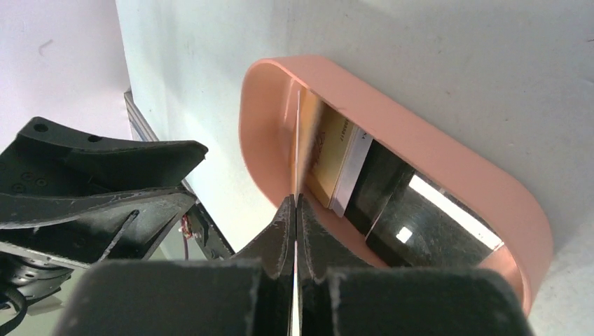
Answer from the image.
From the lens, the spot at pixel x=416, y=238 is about 17.4cm away.
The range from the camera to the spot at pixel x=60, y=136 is 20.8cm.
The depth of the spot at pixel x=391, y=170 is 17.4cm.
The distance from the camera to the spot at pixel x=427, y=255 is 17.2cm.
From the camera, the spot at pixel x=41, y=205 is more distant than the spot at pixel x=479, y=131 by 3.2cm.
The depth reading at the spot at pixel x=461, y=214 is 15.0cm.
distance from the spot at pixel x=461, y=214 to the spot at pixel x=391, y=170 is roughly 4.3cm
